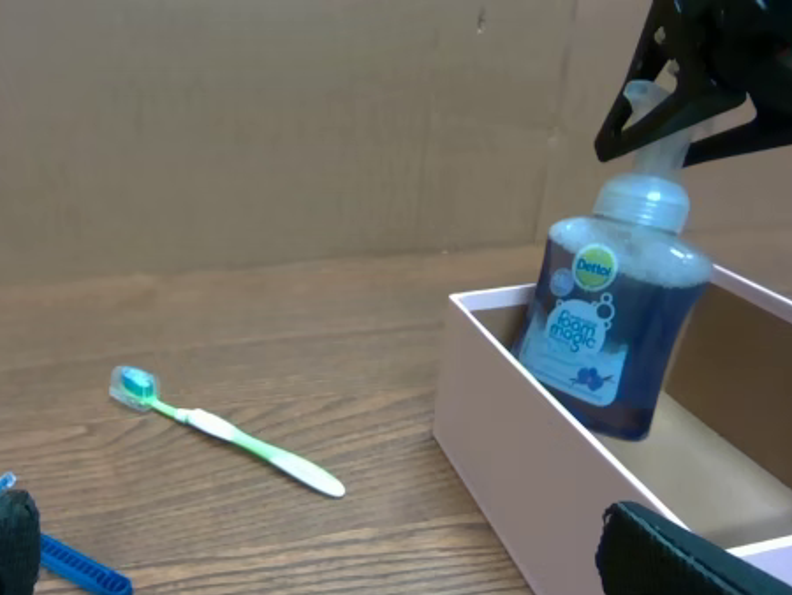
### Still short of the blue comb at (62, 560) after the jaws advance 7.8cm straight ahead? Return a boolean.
true

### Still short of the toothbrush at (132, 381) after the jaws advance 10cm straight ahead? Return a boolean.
true

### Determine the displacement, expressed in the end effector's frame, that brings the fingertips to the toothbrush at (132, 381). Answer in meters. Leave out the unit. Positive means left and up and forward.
(0.132, -0.139, 0.263)

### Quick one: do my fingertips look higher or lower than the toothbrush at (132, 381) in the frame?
lower

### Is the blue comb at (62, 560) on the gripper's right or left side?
left

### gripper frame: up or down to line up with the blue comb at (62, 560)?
down

